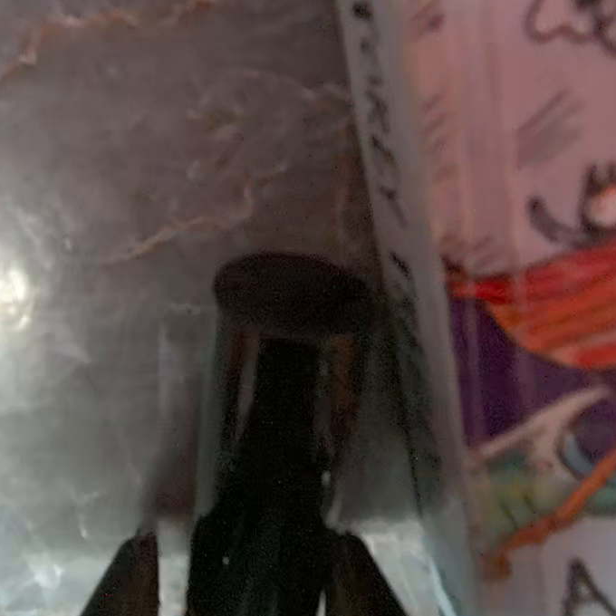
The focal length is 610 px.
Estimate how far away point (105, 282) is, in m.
0.082
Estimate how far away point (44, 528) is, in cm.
9.8
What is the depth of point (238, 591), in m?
0.081
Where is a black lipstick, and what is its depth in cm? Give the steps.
Pixel: (294, 308)
Endpoints: (197, 513), (325, 526)
Size in pixels = √((325 − 197)² + (526 − 513)²) = 129 px
Actual size ≈ 1.7 cm
Depth = focal length × actual size ÷ size in pixels = 610 × 1.7 ÷ 129 = 8.0 cm
